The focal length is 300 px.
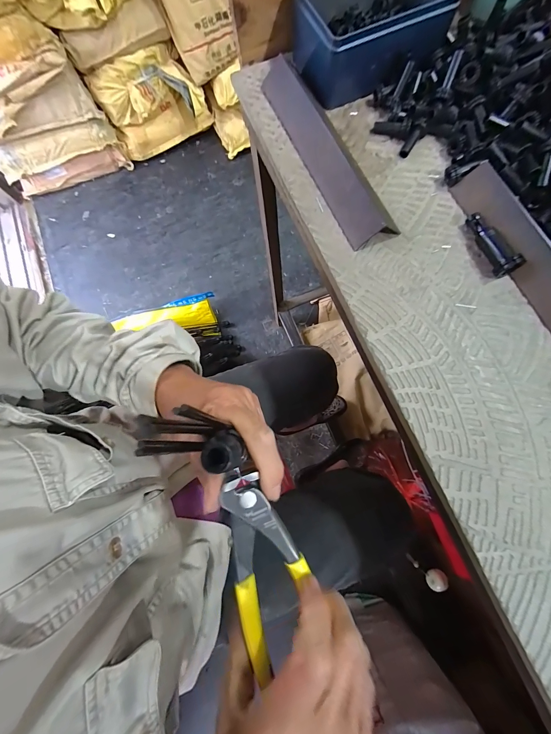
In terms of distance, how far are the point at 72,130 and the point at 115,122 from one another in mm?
167

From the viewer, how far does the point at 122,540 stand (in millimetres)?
227

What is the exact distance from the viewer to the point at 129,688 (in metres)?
0.181

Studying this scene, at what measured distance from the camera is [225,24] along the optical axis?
1.020 meters

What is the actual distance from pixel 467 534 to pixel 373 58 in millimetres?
477

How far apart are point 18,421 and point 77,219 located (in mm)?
1563

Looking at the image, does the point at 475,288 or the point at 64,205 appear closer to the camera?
the point at 475,288

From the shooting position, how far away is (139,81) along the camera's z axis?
3.755ft

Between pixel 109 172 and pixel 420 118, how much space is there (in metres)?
1.564

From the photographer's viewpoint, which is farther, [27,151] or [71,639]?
[27,151]

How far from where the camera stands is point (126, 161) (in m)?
1.376

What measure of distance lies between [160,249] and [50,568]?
4.333ft

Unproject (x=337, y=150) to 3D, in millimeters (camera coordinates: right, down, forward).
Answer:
(60, -210, 289)

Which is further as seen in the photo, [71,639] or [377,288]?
[377,288]

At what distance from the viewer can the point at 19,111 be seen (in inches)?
42.43

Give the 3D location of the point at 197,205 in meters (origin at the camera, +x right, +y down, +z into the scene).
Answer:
(-0.348, -0.717, 1.325)

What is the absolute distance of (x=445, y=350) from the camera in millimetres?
271

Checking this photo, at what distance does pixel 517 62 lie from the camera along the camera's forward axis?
300 millimetres

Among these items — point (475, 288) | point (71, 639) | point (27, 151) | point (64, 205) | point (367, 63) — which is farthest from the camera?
point (64, 205)

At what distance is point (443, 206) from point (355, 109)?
0.157m

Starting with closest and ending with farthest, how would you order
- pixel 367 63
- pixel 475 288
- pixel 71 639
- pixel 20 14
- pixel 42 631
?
pixel 42 631 < pixel 71 639 < pixel 475 288 < pixel 367 63 < pixel 20 14

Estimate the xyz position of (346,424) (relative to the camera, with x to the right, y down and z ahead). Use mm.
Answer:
(225, 183, 943)

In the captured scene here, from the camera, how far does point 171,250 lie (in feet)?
4.141
